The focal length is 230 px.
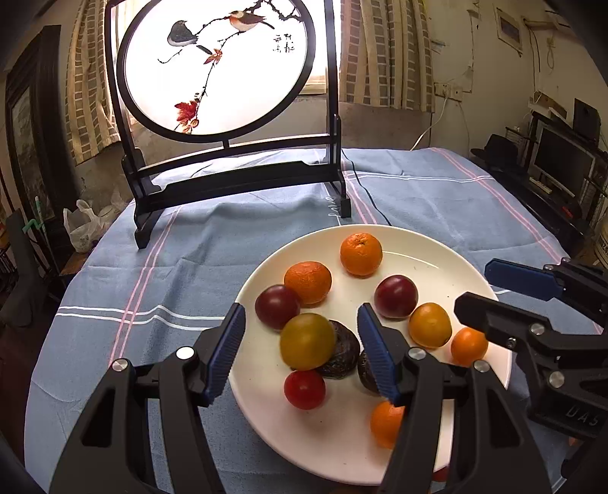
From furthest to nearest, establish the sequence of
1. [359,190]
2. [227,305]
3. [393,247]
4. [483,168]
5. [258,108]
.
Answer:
[483,168], [359,190], [258,108], [393,247], [227,305]

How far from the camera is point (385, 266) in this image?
0.821ft

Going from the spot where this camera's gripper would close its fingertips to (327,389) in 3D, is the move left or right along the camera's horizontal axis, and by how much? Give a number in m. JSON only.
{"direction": "right", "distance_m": 0.021}

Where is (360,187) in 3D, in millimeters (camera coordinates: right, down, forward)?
(112, -116, 415)

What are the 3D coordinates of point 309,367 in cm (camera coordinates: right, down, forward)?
(0.6, 8.0, 14.4)

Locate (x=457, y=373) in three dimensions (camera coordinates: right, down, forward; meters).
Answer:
(0.060, 0.047, 0.065)

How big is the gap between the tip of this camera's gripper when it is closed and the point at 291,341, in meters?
0.029

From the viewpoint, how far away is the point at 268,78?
0.270 metres

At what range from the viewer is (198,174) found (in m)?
0.491

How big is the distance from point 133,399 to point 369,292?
0.219 meters

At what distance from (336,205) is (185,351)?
32.7 centimetres

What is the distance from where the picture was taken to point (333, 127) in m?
0.323

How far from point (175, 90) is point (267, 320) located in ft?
1.093

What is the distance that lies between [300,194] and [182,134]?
22.6cm

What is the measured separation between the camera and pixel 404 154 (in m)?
0.552

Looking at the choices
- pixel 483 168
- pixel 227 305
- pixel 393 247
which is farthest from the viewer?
pixel 483 168

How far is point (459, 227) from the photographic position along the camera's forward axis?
312mm

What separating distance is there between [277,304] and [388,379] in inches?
4.82

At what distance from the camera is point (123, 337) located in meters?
0.193

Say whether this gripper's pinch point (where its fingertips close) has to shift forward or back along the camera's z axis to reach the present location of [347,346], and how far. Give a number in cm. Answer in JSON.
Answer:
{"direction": "forward", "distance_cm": 3.2}

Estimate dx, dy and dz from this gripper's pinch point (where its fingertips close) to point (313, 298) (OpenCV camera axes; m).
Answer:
(0.012, 0.009, 0.077)

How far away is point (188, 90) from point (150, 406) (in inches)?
15.21

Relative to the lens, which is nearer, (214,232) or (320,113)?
(214,232)

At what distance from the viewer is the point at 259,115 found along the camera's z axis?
30.5cm

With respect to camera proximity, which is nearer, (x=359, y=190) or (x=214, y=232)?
(x=214, y=232)

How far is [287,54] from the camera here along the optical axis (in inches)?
9.90

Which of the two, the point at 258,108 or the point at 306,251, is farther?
the point at 258,108
